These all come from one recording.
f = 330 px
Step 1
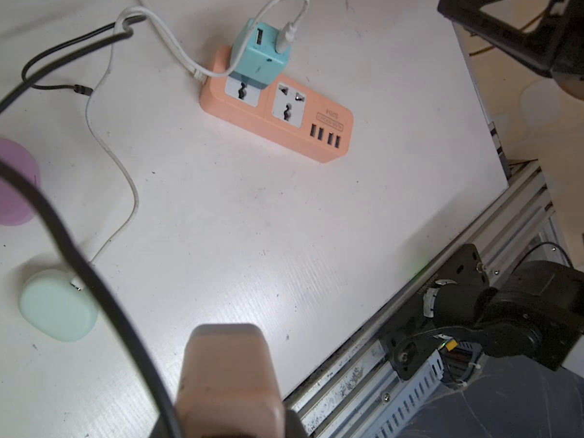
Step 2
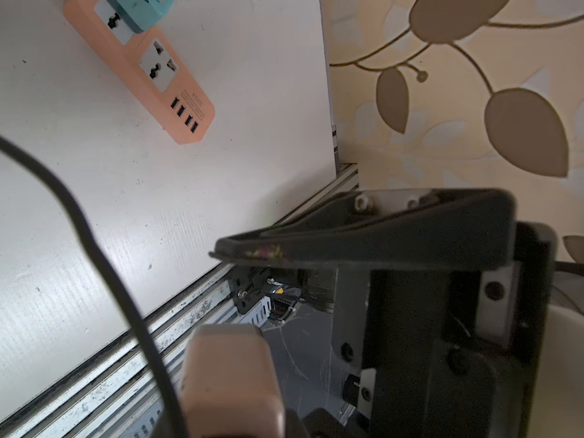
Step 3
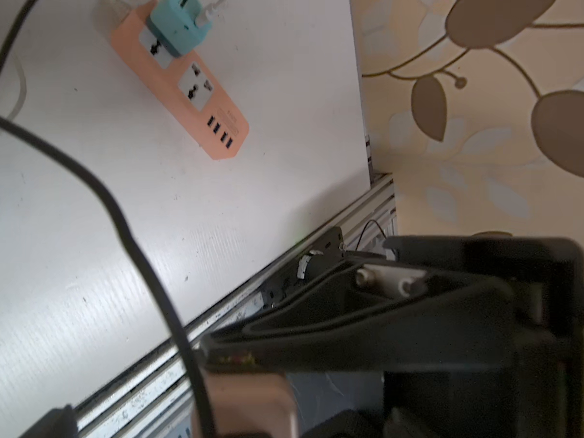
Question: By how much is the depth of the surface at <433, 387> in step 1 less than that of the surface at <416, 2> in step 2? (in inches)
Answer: 5.3

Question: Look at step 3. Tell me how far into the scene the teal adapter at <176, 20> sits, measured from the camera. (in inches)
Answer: 10.4

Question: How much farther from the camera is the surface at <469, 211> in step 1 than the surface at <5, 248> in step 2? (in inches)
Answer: 11.3

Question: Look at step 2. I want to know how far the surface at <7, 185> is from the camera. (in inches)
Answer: 8.9

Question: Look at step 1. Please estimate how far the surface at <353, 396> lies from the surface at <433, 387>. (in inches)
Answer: 5.1

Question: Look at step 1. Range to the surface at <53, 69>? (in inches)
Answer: 9.5

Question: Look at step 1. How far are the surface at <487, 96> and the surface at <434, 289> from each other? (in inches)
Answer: 13.7

